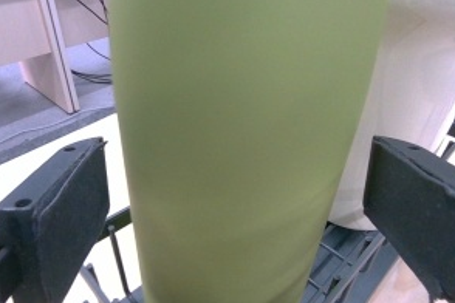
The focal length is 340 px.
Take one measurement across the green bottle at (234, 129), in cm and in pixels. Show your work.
Real size ≈ 5.6 cm
Edges: (121, 129), (355, 129)
Apparent size = 355 - 121 = 234 px
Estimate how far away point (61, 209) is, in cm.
7.2
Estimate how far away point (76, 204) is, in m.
0.080
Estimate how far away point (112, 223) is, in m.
0.154
